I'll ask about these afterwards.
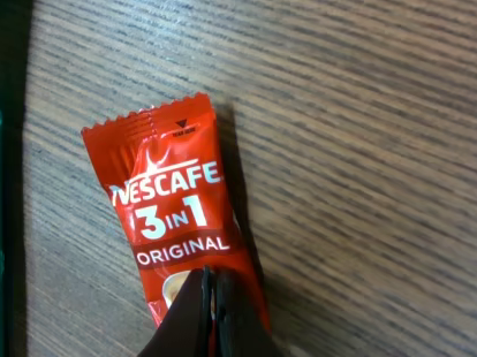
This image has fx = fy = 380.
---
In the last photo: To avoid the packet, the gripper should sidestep right.
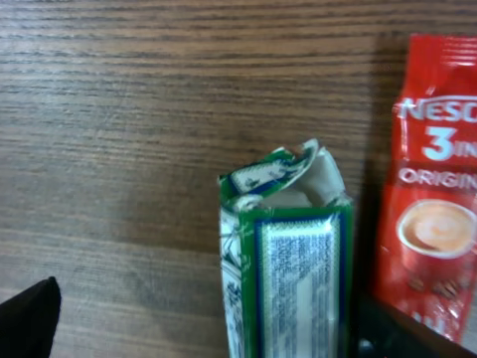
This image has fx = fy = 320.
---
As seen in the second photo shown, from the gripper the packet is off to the right.
